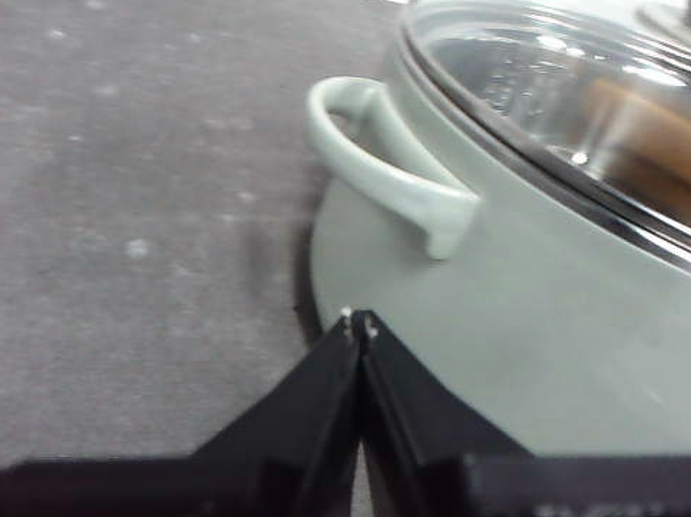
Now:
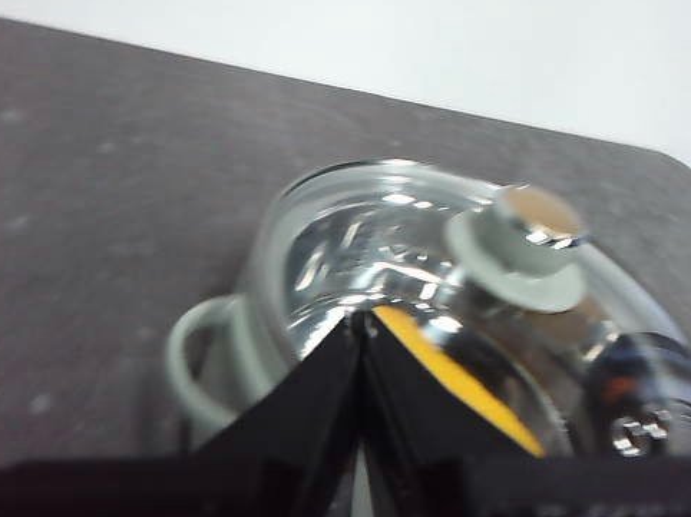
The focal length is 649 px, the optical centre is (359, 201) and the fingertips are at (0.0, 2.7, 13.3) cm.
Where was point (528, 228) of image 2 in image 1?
out of view
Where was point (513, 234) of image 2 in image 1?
out of view
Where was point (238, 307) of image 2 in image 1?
[381, 92]
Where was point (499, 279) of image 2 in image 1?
out of view
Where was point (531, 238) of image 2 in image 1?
out of view
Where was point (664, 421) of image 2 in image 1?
out of view
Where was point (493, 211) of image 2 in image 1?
out of view
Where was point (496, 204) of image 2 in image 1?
out of view
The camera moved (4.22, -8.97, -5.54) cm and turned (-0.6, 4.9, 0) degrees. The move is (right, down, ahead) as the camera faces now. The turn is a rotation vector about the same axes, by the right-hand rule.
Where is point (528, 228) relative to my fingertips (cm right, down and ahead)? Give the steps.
In image 1: out of view, so can't triangulate
Estimated depth ≈ 28.1 cm
Right of the camera = (x - centre x) * depth / focal length = (528 - 359) * 28.1 / 649 = 7.3 cm
Down from the camera = (y - centre y) * depth / focal length = (228 - 201) * 28.1 / 649 = 1.2 cm
From the fingertips = (right, down, depth) - fingertips = (7.3, 1.2, 28.1) - (0.0, 2.7, 13.3) = (7.3, -1.5, 14.8) cm
Between the fingers? no
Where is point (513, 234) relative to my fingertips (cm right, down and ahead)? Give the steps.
In image 1: out of view, so can't triangulate
Estimated depth ≈ 28.5 cm
Right of the camera = (x - centre x) * depth / focal length = (513 - 359) * 28.5 / 649 = 6.8 cm
Down from the camera = (y - centre y) * depth / focal length = (234 - 201) * 28.5 / 649 = 1.4 cm
From the fingertips = (right, down, depth) - fingertips = (6.8, 1.4, 28.5) - (0.0, 2.7, 13.3) = (6.8, -1.3, 15.2) cm
Between the fingers? no
